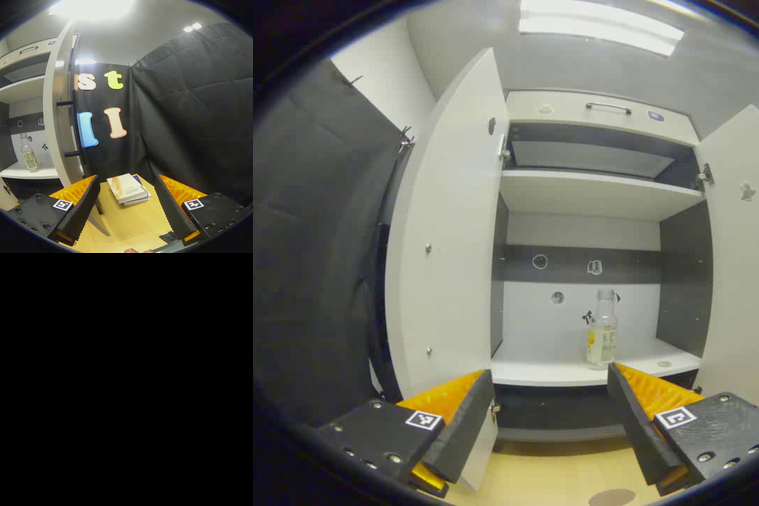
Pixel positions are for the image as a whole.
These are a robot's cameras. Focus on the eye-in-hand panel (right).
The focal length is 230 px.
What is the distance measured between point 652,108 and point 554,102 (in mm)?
287

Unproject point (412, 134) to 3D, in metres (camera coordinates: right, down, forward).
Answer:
(-0.691, -0.909, 1.254)

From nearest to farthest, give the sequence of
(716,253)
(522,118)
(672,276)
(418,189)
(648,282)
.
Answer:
(418,189)
(716,253)
(522,118)
(672,276)
(648,282)

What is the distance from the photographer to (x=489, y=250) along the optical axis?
0.402 meters

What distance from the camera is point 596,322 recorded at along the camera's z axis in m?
0.435

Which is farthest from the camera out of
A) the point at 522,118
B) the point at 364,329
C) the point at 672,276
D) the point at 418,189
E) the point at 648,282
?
the point at 364,329

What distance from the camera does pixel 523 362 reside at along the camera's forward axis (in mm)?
486

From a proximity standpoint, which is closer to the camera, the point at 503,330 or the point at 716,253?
the point at 716,253

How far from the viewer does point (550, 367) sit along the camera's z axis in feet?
1.474

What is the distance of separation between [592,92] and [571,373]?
2.764ft

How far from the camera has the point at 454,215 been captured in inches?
9.38

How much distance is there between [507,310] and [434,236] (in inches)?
21.07

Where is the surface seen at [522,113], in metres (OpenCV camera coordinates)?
(0.021, -0.400, 0.466)

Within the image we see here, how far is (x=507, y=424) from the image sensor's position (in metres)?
0.428

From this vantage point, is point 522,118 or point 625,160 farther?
point 625,160

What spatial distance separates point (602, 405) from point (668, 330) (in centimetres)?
34.0

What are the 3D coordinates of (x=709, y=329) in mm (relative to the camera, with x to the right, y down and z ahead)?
(448, 202, 321)

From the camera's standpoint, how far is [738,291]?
0.248 m

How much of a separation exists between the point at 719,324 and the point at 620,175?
62.7 centimetres

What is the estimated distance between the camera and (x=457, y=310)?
9.83 inches

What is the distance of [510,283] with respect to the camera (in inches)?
27.04

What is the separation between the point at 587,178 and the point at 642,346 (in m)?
0.574

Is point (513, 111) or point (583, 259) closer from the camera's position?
point (513, 111)
